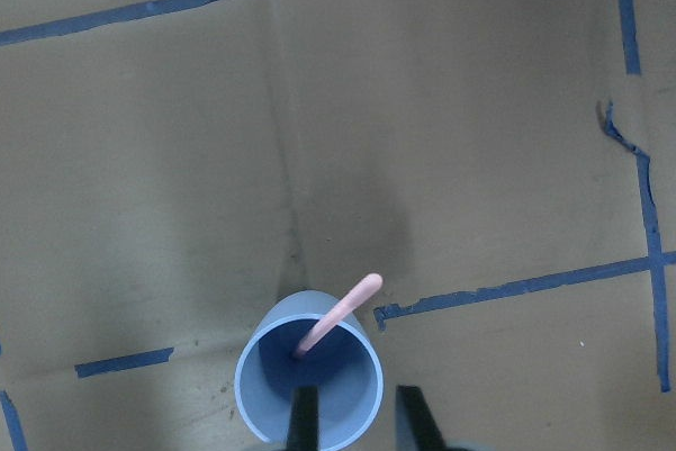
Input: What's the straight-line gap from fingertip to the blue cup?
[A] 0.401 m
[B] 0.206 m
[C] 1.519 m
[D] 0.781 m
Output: [B] 0.206 m
